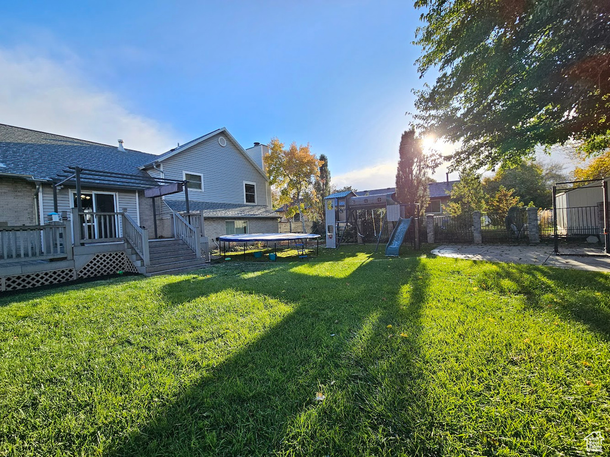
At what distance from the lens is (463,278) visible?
543cm

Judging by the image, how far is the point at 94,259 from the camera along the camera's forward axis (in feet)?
25.9

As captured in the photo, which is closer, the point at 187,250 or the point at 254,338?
the point at 254,338

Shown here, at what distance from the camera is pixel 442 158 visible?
12.5 meters

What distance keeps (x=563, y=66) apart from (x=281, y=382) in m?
9.60

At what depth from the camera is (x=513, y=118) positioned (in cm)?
773

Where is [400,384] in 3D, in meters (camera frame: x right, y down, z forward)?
(0.78, 1.28, 2.00)

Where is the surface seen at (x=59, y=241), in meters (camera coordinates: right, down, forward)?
(-7.11, 0.39, 7.06)

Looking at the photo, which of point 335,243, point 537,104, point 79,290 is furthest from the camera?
point 335,243

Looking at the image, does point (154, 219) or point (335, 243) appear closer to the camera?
point (154, 219)

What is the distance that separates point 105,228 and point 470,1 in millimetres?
16065

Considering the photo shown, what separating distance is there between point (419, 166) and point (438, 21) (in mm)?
7198

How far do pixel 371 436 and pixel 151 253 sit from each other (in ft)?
31.1

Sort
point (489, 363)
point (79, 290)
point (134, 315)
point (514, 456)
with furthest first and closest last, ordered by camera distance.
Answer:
point (79, 290)
point (134, 315)
point (489, 363)
point (514, 456)

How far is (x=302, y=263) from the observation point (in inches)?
371

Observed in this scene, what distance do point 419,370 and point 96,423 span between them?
2533 mm

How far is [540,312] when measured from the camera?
10.9 ft

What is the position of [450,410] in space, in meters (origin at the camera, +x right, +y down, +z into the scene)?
(1.02, 1.28, 1.71)

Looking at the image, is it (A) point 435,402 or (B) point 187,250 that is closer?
(A) point 435,402

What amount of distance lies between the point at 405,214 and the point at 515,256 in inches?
266

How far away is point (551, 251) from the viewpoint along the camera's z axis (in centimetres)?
892

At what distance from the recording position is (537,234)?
37.0 ft

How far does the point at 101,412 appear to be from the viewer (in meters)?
1.80
